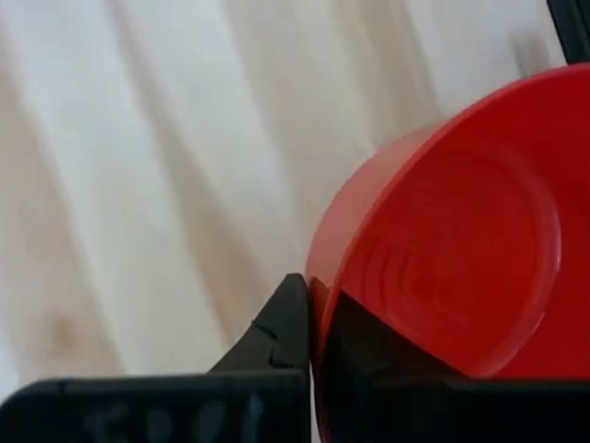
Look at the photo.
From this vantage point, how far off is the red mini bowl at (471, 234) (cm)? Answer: I'd say 13.5 cm.
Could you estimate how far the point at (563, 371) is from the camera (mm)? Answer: About 137 mm.
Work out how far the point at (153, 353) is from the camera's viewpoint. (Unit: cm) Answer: It's roughly 16.8 cm from the lens.
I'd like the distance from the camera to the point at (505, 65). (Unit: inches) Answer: It's 7.4 in away.
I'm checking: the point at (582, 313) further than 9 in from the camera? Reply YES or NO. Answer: NO
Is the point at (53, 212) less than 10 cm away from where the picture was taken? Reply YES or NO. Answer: NO
